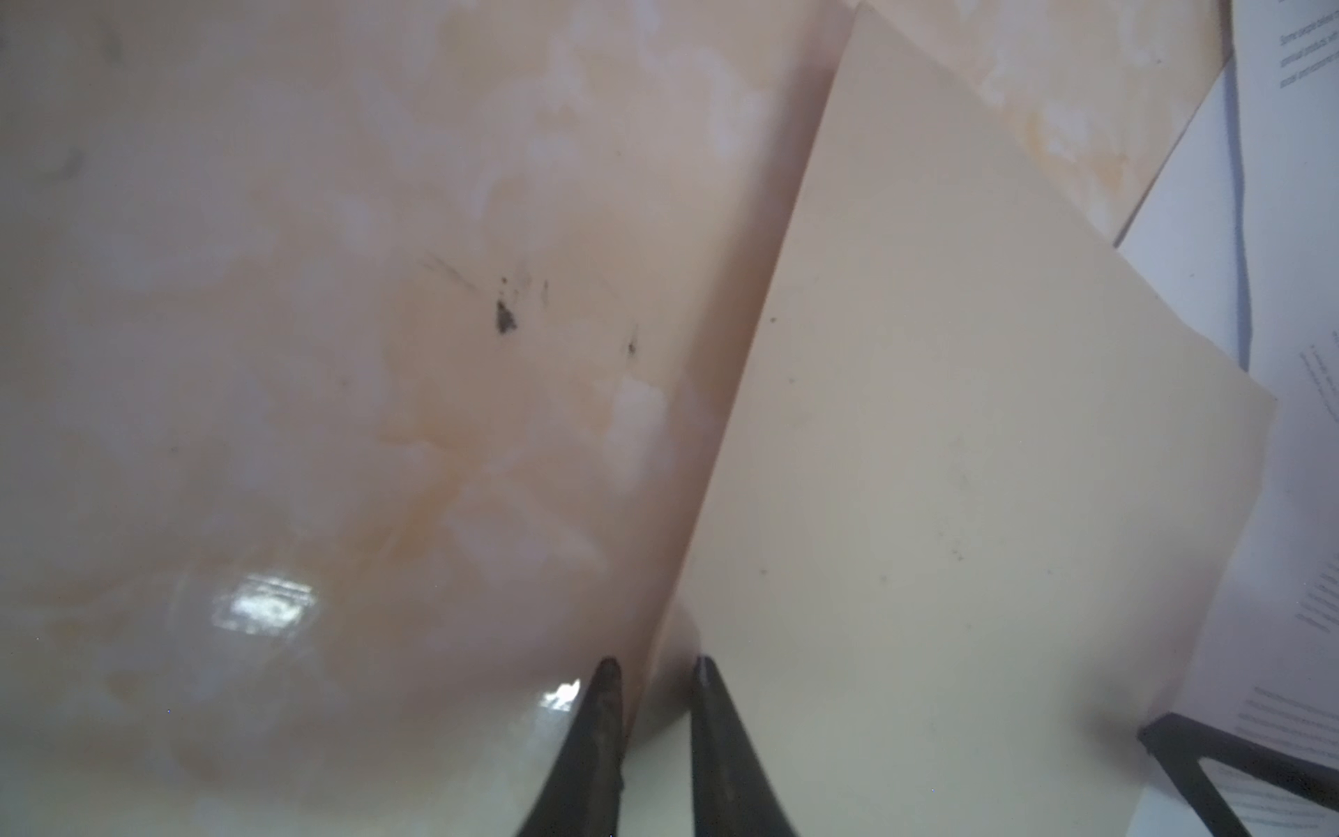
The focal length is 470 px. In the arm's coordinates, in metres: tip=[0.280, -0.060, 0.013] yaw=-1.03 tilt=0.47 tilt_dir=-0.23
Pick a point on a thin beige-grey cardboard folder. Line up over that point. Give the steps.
Thin beige-grey cardboard folder: at (987, 475)
Going straight down, the gripper lands at: (644, 676)
Offset right in the picture ≈ 0.097 m
Offset up in the picture ≈ 0.032 m
Picture right, in the arm's axes = (cos(yaw), sin(yaw)) = (cos(-1.03), sin(-1.03)) = (0.515, -0.857)
Picture up, in the arm's axes = (-sin(yaw), cos(yaw)) = (0.857, 0.515)
Move = offset right × picture right + offset up × picture up = 0.097 × (0.515, -0.857) + 0.032 × (0.857, 0.515) = (0.077, -0.067) m
Goal = tip + move = (0.280, -0.060) + (0.077, -0.067) = (0.357, -0.127) m
Length of the move = √(0.077² + (-0.067)²) = 0.102 m
Already lined up (within 0.02 m)? 0.102 ≥ 0.02, so no
